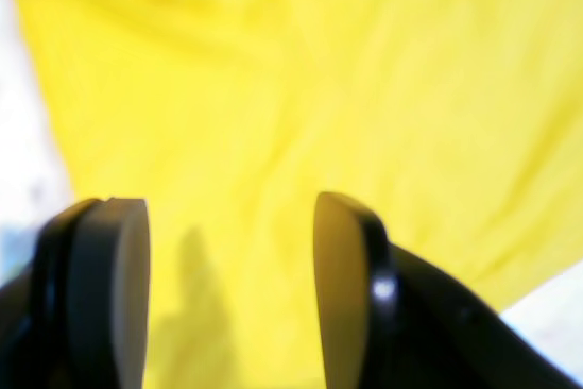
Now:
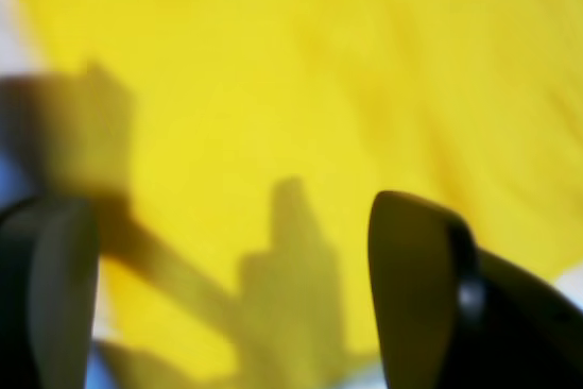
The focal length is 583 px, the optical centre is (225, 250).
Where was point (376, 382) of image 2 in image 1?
out of view
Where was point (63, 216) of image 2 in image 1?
on the gripper
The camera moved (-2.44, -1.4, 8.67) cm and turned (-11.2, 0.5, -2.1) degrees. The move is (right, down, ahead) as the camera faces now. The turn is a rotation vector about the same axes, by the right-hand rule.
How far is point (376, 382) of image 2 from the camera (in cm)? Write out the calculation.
In image 1: out of view, so can't triangulate
Depth ~ 17.3 cm
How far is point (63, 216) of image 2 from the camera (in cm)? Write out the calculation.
In image 1: it moves with the camera, so can't triangulate
Depth ~ 9.2 cm
